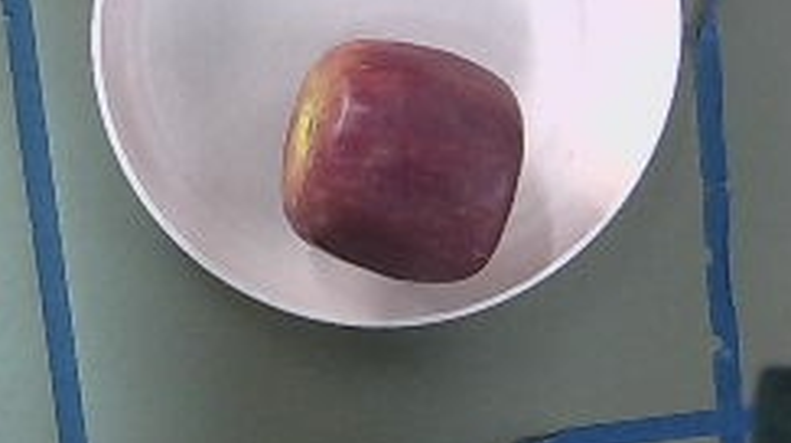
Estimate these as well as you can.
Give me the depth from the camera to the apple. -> The depth of the apple is 45.6 cm.
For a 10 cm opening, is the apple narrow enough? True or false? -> True
